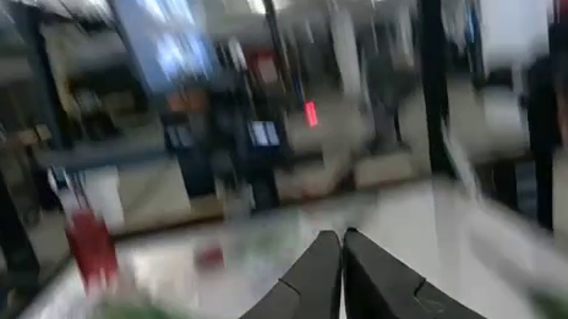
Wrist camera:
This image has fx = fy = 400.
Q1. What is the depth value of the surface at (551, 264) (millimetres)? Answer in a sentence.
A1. The depth of the surface at (551, 264) is 455mm.

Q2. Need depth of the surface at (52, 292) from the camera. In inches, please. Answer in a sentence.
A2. The surface at (52, 292) sits 24.2in from the camera.

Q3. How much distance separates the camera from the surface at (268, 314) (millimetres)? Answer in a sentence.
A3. The range from the camera to the surface at (268, 314) is 61mm.

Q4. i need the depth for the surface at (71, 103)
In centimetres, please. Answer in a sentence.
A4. From where the picture was taken, the surface at (71, 103) is about 110.9cm away.

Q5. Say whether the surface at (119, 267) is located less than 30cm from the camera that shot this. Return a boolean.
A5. False

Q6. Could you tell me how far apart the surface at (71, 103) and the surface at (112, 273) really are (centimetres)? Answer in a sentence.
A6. Between the surface at (71, 103) and the surface at (112, 273), the distance is 68.8cm.

